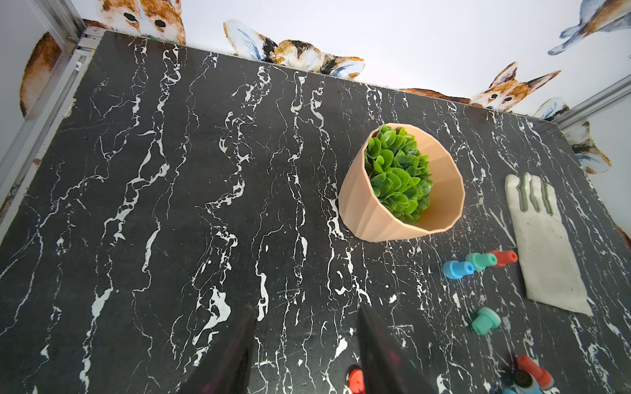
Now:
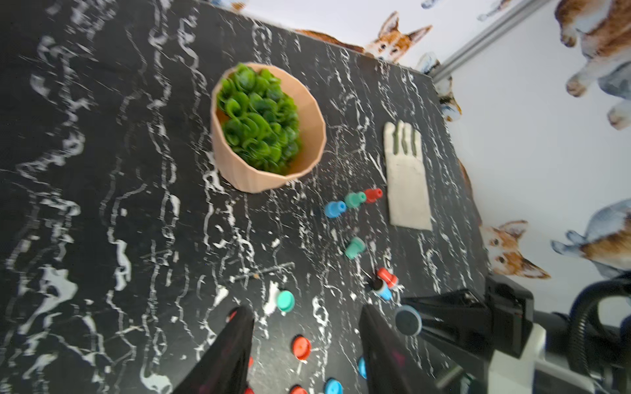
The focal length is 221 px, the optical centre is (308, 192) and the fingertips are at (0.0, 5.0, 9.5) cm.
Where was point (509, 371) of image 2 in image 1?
out of view
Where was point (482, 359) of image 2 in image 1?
out of view
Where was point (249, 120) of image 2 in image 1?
[393, 174]
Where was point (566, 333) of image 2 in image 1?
out of view
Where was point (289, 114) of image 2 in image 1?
[424, 168]
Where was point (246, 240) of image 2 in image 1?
[364, 291]
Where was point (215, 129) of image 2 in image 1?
[361, 182]
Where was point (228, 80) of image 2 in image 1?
[373, 138]
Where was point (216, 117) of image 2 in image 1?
[365, 171]
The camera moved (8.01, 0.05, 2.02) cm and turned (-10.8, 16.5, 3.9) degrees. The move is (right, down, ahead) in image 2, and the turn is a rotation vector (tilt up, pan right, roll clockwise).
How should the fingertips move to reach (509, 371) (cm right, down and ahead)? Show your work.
Match in image 1: out of view, so can't triangulate
Depth by eye ≈ 13.8 cm
Right of the camera ≈ 12.6 cm
Down from the camera ≈ 10.5 cm
Offset = (right, down, depth) - fingertips = (12.6, 10.5, 13.8) - (0.0, 5.0, 9.5) = (12.6, 5.5, 4.3) cm
If I closed now, would that point be between the fingertips? no
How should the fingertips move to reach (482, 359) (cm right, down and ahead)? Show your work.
Match in image 1: out of view, so can't triangulate
Depth by eye ≈ 19.4 cm
Right of the camera ≈ 15.3 cm
Down from the camera ≈ 13.8 cm
Offset = (right, down, depth) - fingertips = (15.3, 13.8, 19.4) - (0.0, 5.0, 9.5) = (15.3, 8.8, 9.9) cm
If I closed now, would that point be between the fingertips? no
